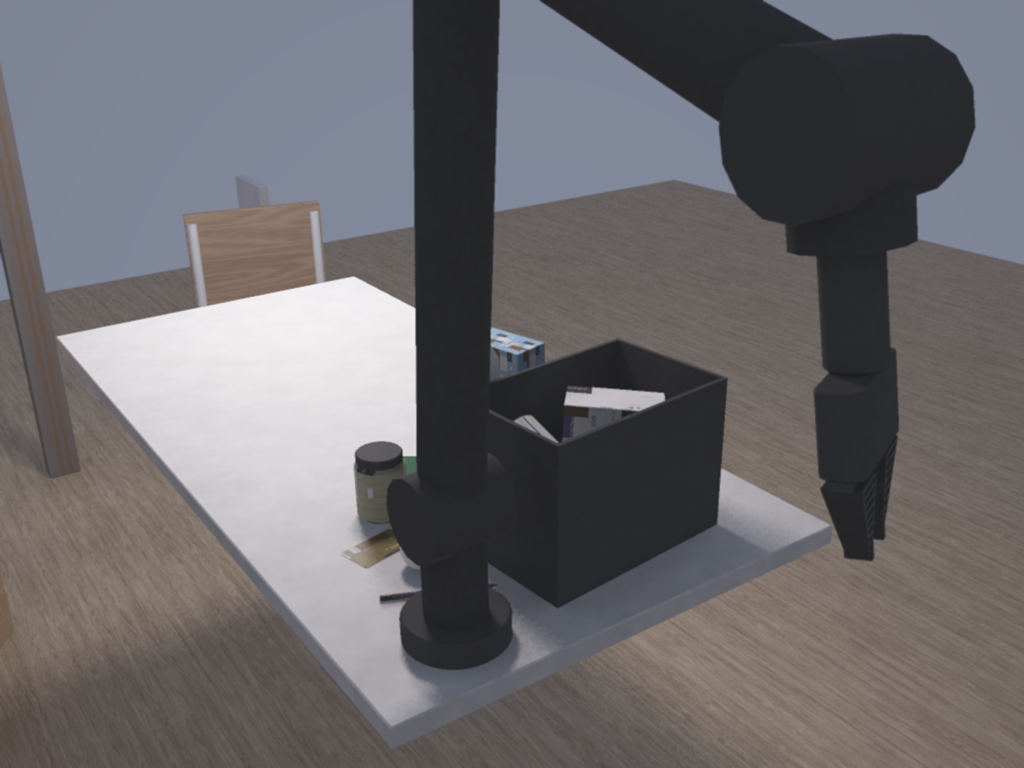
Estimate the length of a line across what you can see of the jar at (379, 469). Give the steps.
Real size: about 11.4 cm
Opposite edges: (379, 441), (379, 523)
Size in pixels = 523 - 441 = 82 px
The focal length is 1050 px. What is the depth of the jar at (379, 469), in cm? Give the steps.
Depth = focal length * real size / size in pixels = 1050 * 11.4 / 82 = 146.0 cm
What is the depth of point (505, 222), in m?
6.463
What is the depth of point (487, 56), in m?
0.920
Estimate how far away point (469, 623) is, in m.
1.182
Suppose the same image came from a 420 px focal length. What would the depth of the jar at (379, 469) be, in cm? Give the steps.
Depth = focal length * real size / size in pixels = 420 * 11.4 / 82 = 58.4 cm
